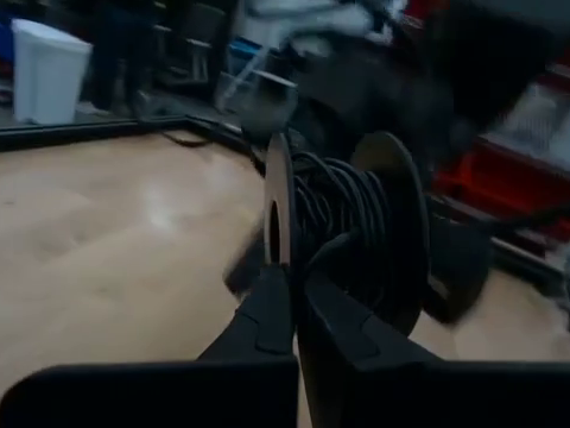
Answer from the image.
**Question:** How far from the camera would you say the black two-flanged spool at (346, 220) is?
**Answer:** I'd say 0.4 ft.

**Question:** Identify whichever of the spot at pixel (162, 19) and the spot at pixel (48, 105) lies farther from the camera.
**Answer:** the spot at pixel (162, 19)

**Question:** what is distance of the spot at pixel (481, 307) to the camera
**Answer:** Estimated at 1.5 ft.

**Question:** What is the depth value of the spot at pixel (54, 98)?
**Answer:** Roughly 7.9 ft from the viewpoint.

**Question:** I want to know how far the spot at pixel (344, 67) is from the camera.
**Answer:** It's roughly 0.7 ft from the lens.

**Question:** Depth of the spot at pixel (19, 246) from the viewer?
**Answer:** Estimated at 0.9 ft.

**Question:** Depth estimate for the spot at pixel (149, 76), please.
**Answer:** The camera is 11.0 ft from the spot at pixel (149, 76).

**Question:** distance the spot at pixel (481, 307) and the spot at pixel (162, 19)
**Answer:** About 12.1 ft, straight-line.

